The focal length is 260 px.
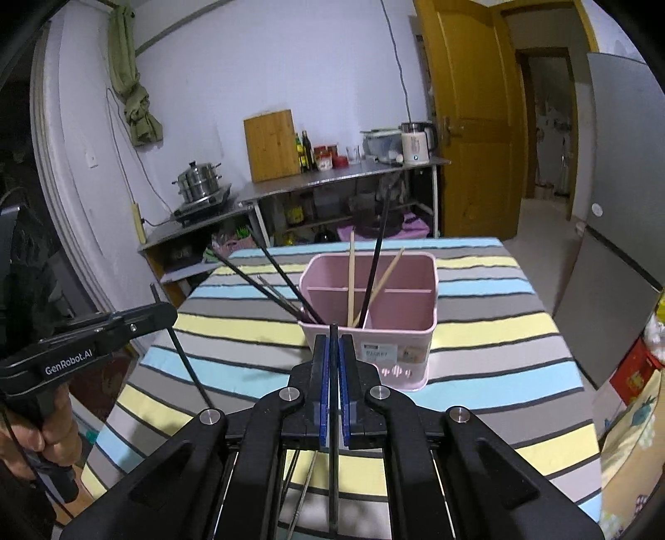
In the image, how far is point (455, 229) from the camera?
161.7 cm

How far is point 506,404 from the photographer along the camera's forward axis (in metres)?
0.225

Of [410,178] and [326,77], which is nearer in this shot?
[326,77]

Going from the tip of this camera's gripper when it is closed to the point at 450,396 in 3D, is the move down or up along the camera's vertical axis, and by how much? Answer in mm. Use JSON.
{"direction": "down", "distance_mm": 106}

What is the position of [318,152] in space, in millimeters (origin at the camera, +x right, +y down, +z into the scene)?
(-81, -803, 1489)

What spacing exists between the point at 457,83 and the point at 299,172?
1.179 metres

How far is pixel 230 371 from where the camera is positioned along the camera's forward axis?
35.9 centimetres

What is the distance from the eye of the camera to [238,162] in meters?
1.481

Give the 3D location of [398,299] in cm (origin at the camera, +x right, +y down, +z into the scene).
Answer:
(7.3, 2.2, 27.1)

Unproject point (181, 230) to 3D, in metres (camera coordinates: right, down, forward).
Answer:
(-0.794, -0.256, 1.178)

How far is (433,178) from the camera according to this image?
130.8 centimetres

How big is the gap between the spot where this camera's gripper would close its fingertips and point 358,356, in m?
0.158

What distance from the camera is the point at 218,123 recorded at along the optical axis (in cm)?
131.6

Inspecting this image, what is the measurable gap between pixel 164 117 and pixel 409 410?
1944 millimetres

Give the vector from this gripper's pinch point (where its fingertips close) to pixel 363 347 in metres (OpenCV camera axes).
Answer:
(0.033, 0.036, 0.134)

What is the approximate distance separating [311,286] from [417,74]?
6.141 feet

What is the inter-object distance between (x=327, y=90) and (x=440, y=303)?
1572 millimetres

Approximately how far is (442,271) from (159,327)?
47.0 cm

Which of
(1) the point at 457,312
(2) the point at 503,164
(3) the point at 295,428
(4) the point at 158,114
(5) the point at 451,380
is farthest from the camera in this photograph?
(2) the point at 503,164

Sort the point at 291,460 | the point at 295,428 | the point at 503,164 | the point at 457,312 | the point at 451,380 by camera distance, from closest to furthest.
the point at 295,428
the point at 291,460
the point at 451,380
the point at 457,312
the point at 503,164

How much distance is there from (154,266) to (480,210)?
2.202m

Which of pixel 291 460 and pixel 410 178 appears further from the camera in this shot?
pixel 410 178

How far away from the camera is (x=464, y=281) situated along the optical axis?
425 mm

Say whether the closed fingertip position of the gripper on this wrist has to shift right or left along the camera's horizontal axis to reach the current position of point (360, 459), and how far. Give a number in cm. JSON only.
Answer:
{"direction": "right", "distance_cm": 3.2}

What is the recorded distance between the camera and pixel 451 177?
1.409 metres

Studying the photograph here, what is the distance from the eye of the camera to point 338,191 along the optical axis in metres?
1.616

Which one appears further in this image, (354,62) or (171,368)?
(354,62)
